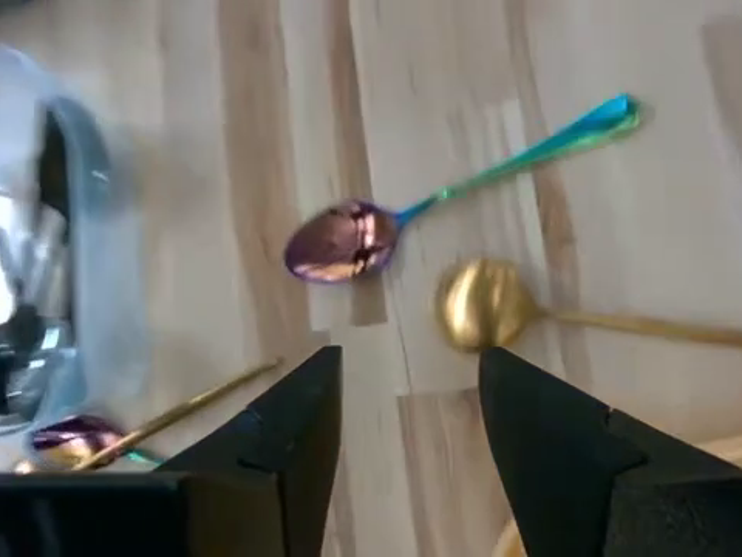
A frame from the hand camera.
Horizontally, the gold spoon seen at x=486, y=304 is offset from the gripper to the right.
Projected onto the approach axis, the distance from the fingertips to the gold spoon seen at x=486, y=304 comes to 5.7 inches.
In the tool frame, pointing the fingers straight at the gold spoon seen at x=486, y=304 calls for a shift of 1.9 inches right and 1.7 inches down.
